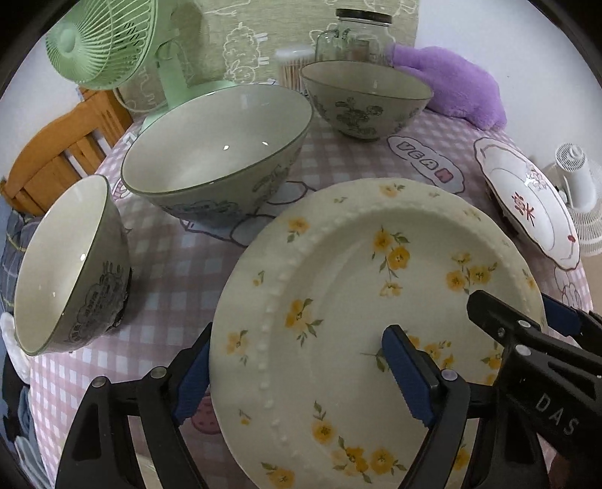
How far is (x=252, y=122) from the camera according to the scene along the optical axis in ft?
0.516

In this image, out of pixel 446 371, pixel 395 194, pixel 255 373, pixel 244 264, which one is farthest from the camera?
pixel 395 194

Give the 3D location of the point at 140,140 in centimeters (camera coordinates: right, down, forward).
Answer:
(-11.5, -7.8, 12.6)

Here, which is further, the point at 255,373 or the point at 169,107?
the point at 169,107

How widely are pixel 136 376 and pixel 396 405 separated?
0.531ft

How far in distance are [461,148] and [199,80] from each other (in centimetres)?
43.1

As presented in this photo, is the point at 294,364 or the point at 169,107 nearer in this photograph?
the point at 294,364

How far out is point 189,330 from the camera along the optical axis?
0.408 ft

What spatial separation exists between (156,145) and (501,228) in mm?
299

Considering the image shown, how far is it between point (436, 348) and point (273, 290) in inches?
3.87

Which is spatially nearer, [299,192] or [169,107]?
[299,192]

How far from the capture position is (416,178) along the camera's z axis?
0.186 metres

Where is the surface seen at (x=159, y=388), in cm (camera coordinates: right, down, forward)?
(-4.9, 4.8, 5.7)

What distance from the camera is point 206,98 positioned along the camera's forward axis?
151mm

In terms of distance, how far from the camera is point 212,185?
0.093 metres

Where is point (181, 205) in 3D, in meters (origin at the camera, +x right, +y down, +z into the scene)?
(-0.058, -0.020, 0.102)

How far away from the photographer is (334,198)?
0.128 meters

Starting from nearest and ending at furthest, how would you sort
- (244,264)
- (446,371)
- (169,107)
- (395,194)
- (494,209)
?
(446,371), (244,264), (395,194), (494,209), (169,107)

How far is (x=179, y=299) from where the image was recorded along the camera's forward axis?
13.5 cm

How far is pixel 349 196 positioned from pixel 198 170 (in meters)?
0.114

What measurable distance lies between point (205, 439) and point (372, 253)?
148 millimetres

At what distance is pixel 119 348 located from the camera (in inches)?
4.55

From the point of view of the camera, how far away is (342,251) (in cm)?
12.4
